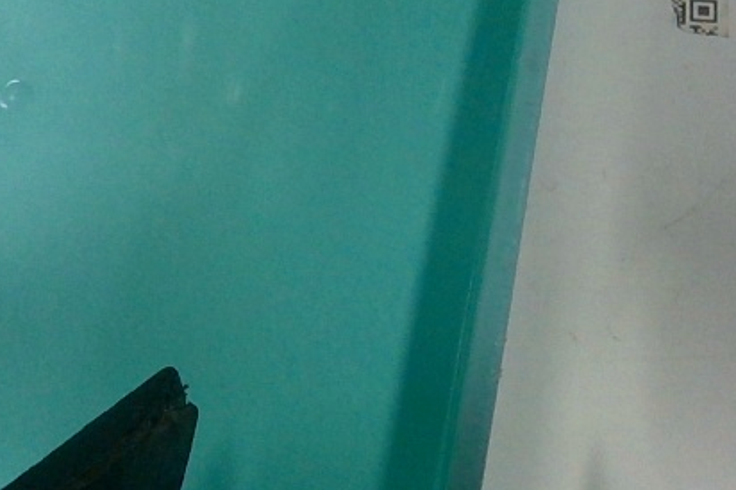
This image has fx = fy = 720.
Prompt: Determine if the end effector, advanced 20 cm along its pointing direction, would still be short of the small square marker at pixel column 702, row 11.
Response: No.

Prompt: I need to line up with the small square marker at pixel column 702, row 11. How far sideways?
Response: Right 7.3 cm.

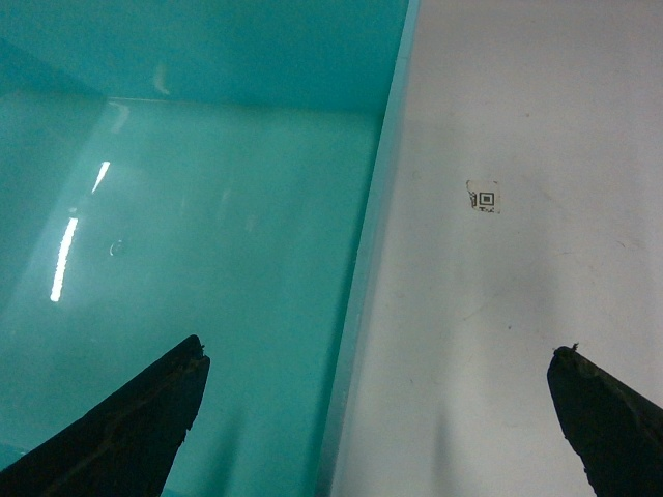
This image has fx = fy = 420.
Prompt: Determine if the end effector, advanced 9.2 cm along its pointing direction, would still be short of the small square marker at pixel column 483, row 198.
Response: Yes.

Prompt: I need to line up with the bin at pixel column 207, row 207. How far sideways?
Response: Left 8.8 cm.

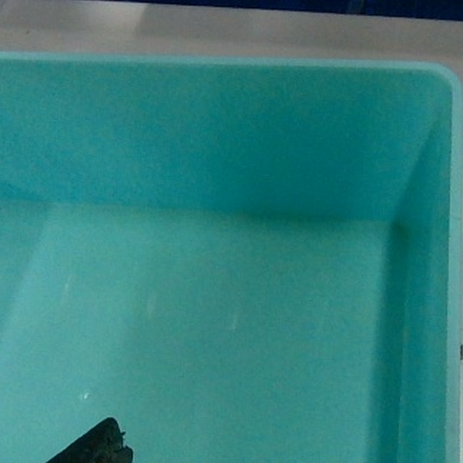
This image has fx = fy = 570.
Prompt: Determine if the end effector, advanced 2 cm along its pointing direction, would still be short of the bin at pixel column 453, row 385.
Response: Yes.

Prompt: I need to line up with the bin at pixel column 453, row 385. How far sideways?
Response: Right 3.1 cm.

